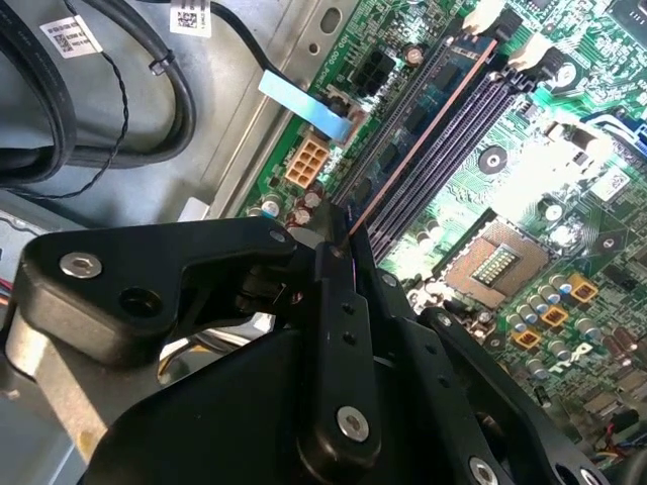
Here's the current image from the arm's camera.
Where along the depth axis is the ram at <421, 146>, counting from the camera?
Answer: Looks like 158mm.
Let me know the depth of point <366, 30>.
Answer: Somewhere near 143mm.
Is point <128, 138> in excess of 100mm from the lens?
Answer: yep
Let me know the depth of point <414, 399>.
Answer: Depth: 78mm.
How far is point <239, 392> from where the picture was taken?
Answer: 68mm.
Find the distance between point <32, 248> and the camera.
Answer: 67mm, roughly.
Quick check: how far is point <128, 138> from the ram at <421, 146>?
Answer: ~127mm
